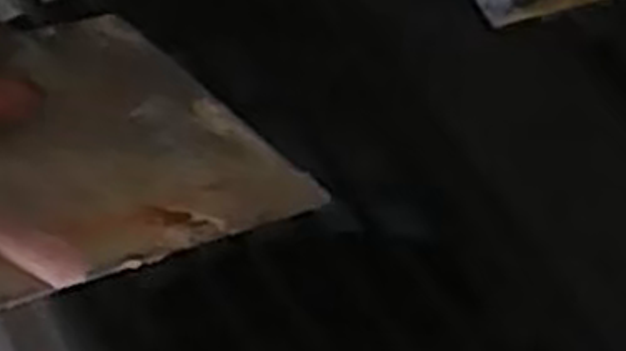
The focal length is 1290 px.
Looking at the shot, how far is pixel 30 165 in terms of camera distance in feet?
1.099

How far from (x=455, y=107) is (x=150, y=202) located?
0.782ft

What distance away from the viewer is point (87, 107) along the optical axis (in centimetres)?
35.4

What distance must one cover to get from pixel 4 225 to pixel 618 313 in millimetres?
276

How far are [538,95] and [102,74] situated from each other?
23.7 centimetres

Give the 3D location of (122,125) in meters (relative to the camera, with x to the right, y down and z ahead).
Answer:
(-0.052, -0.014, 0.352)

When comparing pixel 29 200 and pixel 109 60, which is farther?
pixel 109 60

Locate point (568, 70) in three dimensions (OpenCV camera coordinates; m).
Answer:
(0.106, -0.044, 0.552)

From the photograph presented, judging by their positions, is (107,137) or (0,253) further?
(107,137)

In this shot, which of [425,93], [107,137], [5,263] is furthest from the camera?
[425,93]

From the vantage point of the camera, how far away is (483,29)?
55.6cm

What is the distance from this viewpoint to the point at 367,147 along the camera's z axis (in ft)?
1.768

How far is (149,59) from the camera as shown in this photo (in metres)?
0.373

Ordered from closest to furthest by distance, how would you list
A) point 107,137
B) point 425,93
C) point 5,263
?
point 5,263 < point 107,137 < point 425,93

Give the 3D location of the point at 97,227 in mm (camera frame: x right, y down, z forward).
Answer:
(-54, 13, 322)

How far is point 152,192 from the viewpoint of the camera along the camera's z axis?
13.19 inches

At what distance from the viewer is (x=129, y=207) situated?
330 millimetres

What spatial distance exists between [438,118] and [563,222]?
6.6 centimetres

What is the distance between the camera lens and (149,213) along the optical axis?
1.077 feet

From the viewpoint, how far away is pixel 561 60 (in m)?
0.553

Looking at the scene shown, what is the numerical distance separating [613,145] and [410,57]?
90mm

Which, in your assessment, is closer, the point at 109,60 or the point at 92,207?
the point at 92,207

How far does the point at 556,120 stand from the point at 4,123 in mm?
274
